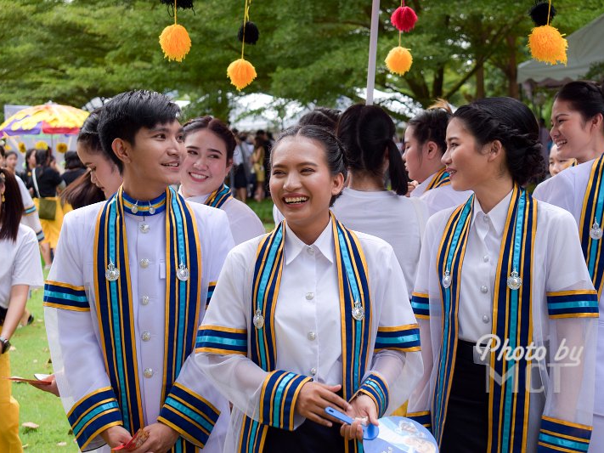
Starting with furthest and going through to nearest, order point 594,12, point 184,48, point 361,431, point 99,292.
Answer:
point 594,12 → point 184,48 → point 99,292 → point 361,431

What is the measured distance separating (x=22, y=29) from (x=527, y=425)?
59.5ft

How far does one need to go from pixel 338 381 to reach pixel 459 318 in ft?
1.89

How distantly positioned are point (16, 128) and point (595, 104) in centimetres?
1274

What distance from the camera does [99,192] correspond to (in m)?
4.27

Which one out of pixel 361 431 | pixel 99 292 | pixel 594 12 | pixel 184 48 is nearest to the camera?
pixel 361 431

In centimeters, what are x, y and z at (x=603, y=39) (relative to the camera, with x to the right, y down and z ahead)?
(376, -233, 1008)

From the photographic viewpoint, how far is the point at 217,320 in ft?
7.97

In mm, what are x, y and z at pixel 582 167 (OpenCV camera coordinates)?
(1061, -222, 3064)

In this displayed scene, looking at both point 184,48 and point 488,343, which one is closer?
point 488,343

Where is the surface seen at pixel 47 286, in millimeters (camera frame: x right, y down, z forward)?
(-854, 203, 2750)

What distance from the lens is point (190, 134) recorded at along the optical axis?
409 cm

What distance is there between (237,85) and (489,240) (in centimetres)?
198

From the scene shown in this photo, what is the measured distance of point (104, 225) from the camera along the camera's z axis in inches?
108

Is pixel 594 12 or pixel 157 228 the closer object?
pixel 157 228

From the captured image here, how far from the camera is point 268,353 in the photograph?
240 centimetres

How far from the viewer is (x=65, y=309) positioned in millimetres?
2696

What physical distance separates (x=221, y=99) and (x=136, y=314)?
44.5 feet

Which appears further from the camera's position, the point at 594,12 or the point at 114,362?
the point at 594,12

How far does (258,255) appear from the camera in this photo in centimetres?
249

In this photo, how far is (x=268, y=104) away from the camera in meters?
14.6

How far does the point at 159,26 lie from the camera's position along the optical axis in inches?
545

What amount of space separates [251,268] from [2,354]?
2.35m
